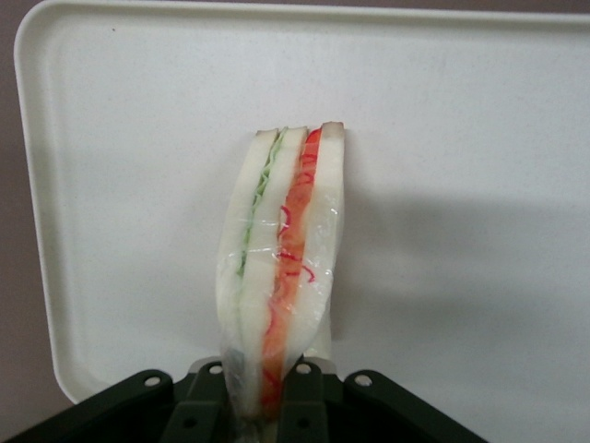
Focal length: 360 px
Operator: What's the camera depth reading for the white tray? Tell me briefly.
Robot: Somewhere near 20.6 cm.
